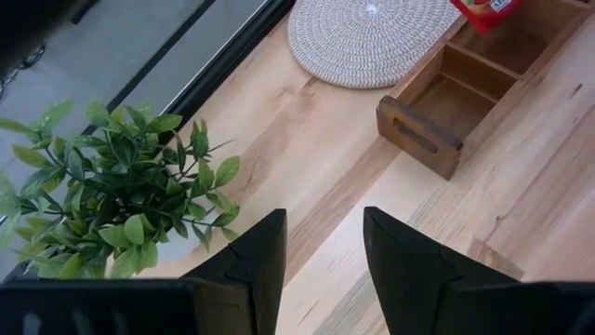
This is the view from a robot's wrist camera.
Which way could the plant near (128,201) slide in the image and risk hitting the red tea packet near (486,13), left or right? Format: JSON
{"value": "right"}
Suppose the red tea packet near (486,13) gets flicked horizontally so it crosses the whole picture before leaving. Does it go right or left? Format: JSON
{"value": "left"}
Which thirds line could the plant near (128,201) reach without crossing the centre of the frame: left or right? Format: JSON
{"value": "left"}
